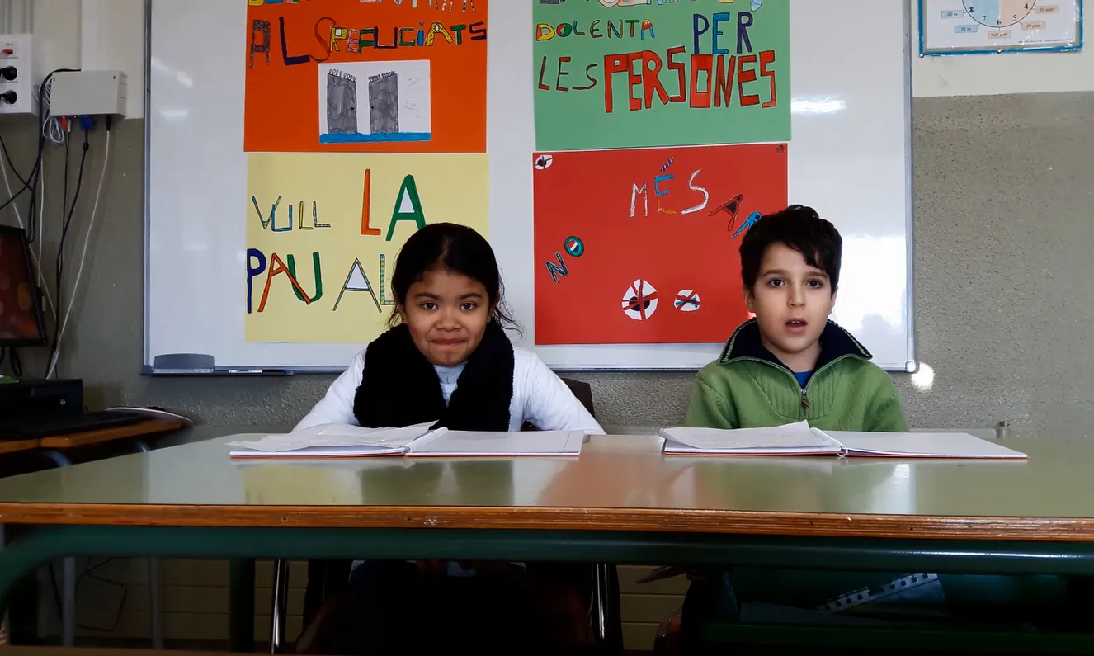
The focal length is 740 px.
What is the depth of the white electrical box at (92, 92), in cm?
215.4
